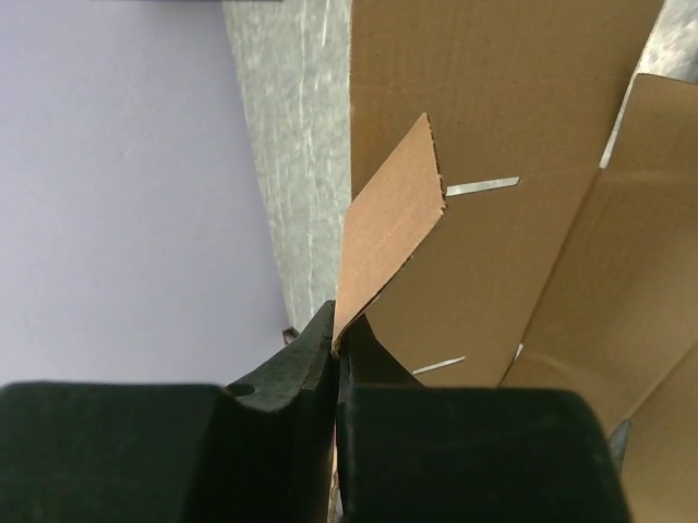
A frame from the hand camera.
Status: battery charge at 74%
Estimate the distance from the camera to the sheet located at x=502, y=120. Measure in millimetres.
approx. 151 millimetres
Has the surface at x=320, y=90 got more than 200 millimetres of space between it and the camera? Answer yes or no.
yes
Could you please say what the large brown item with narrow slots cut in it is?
A flattened piece of cardboard
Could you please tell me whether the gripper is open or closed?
Closed, or nearly so
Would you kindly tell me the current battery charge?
The battery charge is at 74%.
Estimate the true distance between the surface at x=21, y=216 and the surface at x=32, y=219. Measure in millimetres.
approx. 12 millimetres
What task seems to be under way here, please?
Folding or handling a cardboard box
